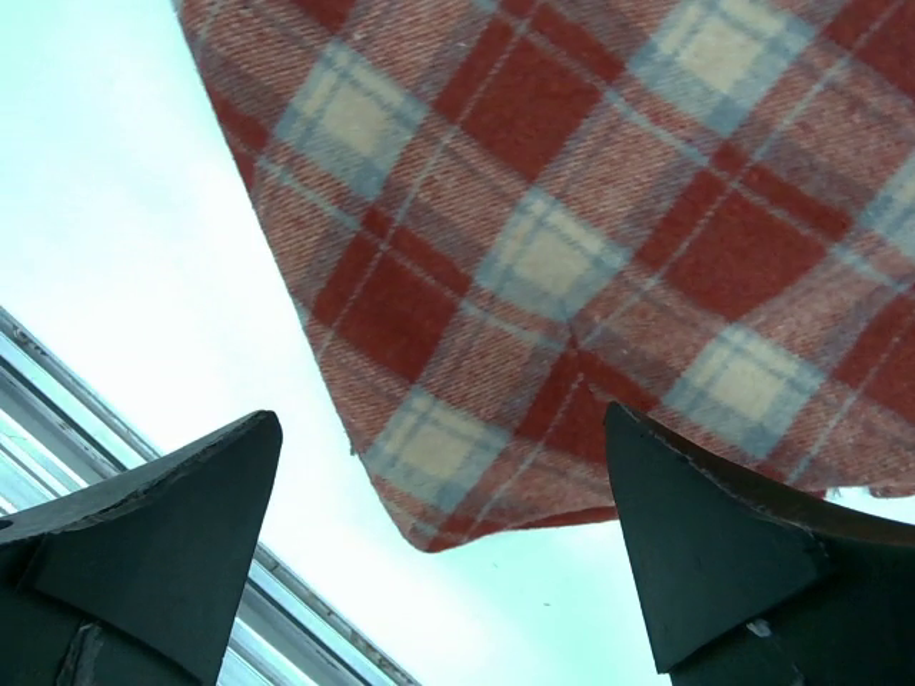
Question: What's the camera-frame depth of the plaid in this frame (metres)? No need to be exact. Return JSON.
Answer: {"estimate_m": 0.21}

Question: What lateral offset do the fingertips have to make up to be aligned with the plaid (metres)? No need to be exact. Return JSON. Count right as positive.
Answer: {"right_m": 0.04}

